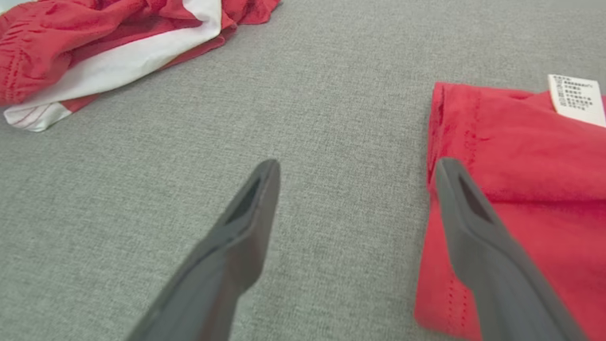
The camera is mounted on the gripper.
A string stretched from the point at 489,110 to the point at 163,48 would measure 0.201 m.
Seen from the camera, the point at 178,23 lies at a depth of 0.263 m.
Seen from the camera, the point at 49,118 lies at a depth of 0.240 m.
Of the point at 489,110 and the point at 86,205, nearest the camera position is the point at 489,110.
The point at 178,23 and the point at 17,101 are 0.102 m apart.
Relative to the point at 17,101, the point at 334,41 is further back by 0.050 m.
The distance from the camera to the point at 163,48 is 0.256 m.
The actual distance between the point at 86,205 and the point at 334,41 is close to 0.182 m.
